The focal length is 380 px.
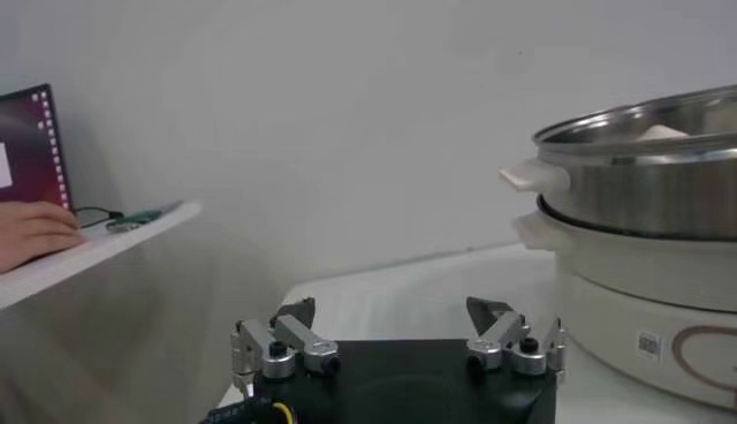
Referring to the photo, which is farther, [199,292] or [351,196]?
[199,292]

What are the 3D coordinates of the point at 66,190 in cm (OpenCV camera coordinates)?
(-55.6, -4.5, 68.0)

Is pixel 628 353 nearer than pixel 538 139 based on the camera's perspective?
Yes

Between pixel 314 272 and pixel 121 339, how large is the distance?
492 mm

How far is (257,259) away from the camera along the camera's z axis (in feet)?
2.484

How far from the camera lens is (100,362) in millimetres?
869

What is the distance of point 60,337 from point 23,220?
24.22 inches

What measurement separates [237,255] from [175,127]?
10.61 inches

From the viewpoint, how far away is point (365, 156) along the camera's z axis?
0.682 metres

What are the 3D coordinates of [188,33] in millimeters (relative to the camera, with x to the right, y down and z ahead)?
(-325, -320, 661)

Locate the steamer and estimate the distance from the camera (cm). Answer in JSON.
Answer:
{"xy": [645, 190], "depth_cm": 26.9}

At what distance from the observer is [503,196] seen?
2.218ft

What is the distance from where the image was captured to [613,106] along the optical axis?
0.618 m

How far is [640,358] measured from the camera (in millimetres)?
315

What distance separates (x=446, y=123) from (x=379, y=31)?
0.189m

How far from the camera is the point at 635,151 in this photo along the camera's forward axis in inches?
10.43

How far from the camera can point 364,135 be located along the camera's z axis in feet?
2.207

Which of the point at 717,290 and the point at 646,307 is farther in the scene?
the point at 646,307
